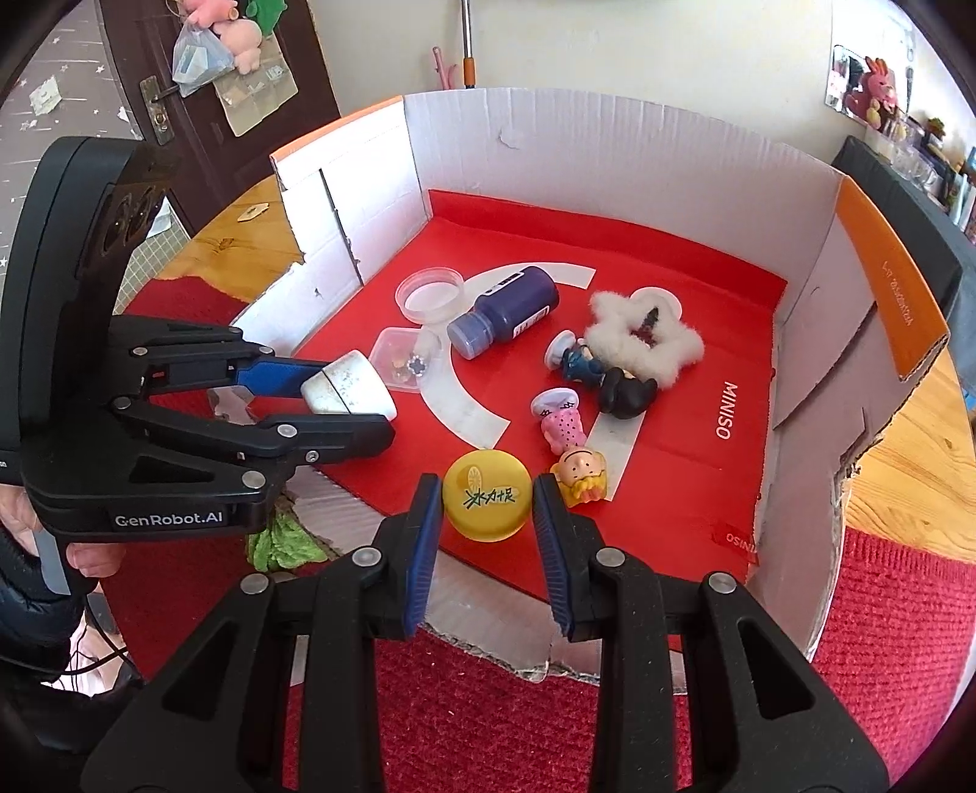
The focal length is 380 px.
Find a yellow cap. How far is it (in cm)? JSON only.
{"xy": [487, 502], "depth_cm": 11.2}
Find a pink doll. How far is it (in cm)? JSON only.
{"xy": [571, 449], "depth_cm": 13.8}
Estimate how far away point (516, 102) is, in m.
0.18
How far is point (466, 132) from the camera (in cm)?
20.4
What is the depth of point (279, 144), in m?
1.07
